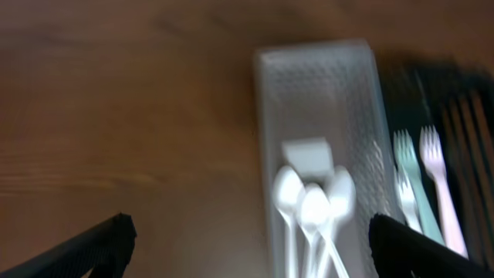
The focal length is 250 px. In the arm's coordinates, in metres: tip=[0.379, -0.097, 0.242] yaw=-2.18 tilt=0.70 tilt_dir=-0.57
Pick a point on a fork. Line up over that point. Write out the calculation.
Fork: pixel (431, 150)
Going straight down, the gripper lands at: (254, 209)
Gap right in the image: about 0.236 m
Gap up in the image: about 0.077 m
Image right, in the arm's axes = (cos(yaw), sin(yaw)) = (cos(-2.18), sin(-2.18)) = (-0.572, -0.820)
Image up, in the arm's axes = (-sin(yaw), cos(yaw)) = (0.820, -0.572)
Move = gap right * image right + gap up * image up = 0.236 * (-0.572, -0.820) + 0.077 * (0.820, -0.572) = (-0.072, -0.238) m
Goal = tip + move = (0.379, -0.097) + (-0.072, -0.238) = (0.307, -0.335) m
Length of the move = sqrt((-0.072)^2 + (-0.238)^2) = 0.249 m
Lined up to begin with (within 0.02 m)? 0.249 >= 0.02, so no
